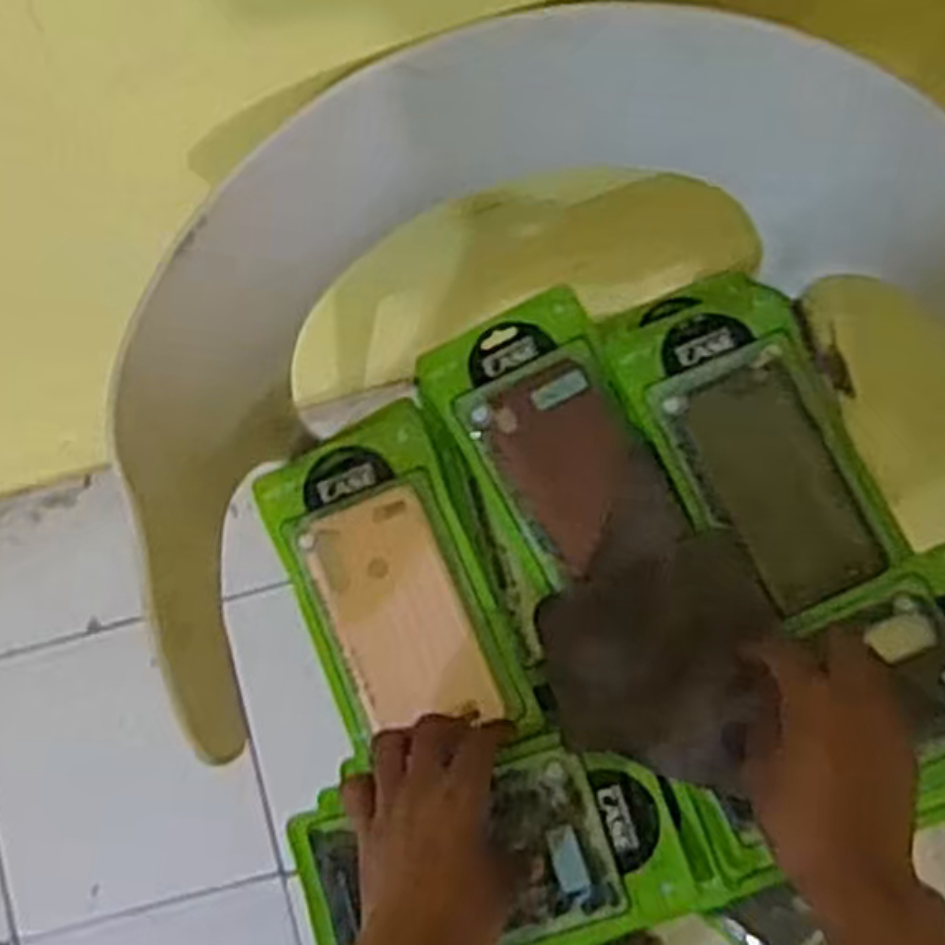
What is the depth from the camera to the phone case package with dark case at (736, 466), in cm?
73.7
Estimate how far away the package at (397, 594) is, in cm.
73.1
